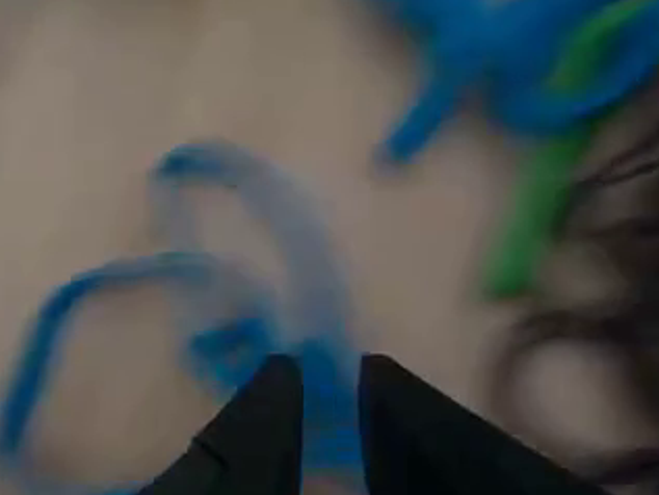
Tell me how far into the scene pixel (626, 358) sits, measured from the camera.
about 13.9 cm
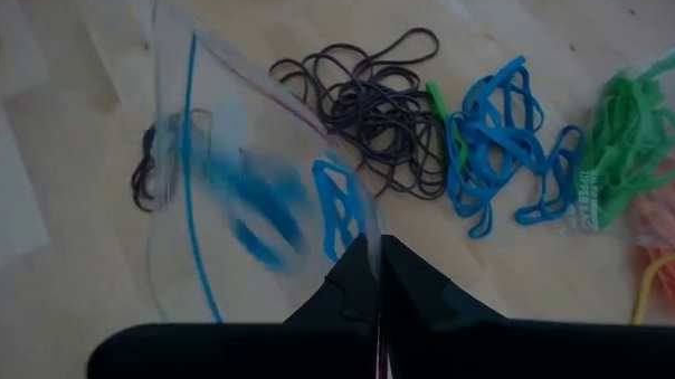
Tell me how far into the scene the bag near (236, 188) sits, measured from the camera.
about 26.9 cm
